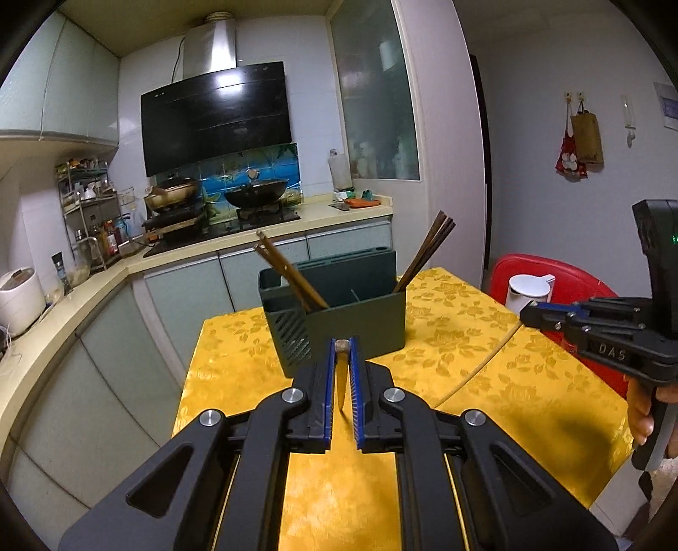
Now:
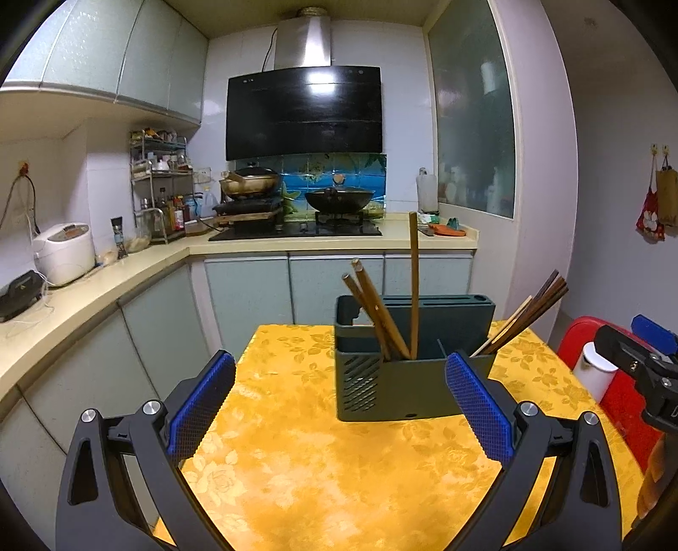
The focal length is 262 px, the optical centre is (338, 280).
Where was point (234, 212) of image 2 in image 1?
[162, 225]
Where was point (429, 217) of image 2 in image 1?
[345, 194]
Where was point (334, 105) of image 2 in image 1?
[243, 105]
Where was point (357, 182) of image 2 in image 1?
[272, 174]
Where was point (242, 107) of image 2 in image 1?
[156, 122]
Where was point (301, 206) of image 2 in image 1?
[223, 206]
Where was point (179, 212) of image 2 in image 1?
[111, 236]
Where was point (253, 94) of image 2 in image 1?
[165, 107]
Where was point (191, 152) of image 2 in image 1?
[113, 175]
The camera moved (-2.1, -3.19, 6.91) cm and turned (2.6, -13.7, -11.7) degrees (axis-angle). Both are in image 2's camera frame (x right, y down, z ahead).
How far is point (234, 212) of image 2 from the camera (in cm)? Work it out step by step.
Same point in image 1: (162, 225)
Lens distortion: too large to triangulate
Depth ≈ 105.1 cm
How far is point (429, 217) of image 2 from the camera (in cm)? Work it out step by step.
Same point in image 1: (345, 194)
Lens distortion: small
With the camera's turn undone = (345, 194) rotated by (-2.6, 13.7, 11.7) degrees = (425, 213)
Shift in x = 425 - 429 = -4 px, too small to triangulate
Depth ≈ 132.4 cm
